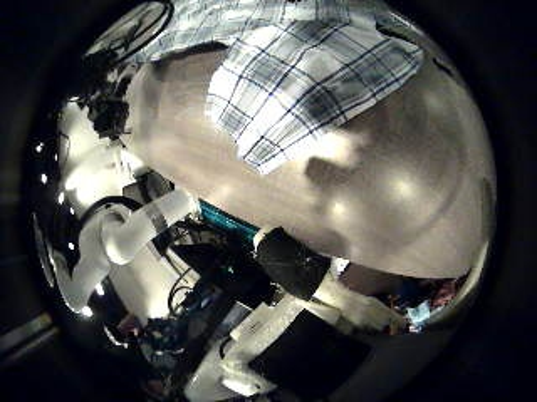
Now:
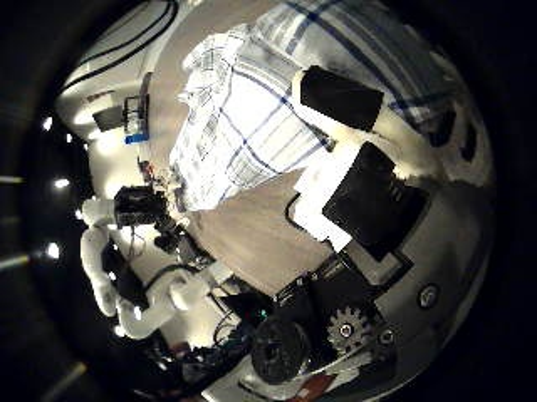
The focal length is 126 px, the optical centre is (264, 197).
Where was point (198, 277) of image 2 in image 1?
[141, 213]
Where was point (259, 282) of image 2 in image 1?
[239, 194]
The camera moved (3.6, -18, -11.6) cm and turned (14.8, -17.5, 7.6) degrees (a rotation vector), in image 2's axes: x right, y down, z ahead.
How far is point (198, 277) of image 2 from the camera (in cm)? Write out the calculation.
In image 1: (141, 213)
Lens distortion: too large to triangulate
Depth ≈ 44.6 cm
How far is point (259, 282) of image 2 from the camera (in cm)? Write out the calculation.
In image 1: (239, 194)
Lens distortion: too large to triangulate
Depth ≈ 29.5 cm
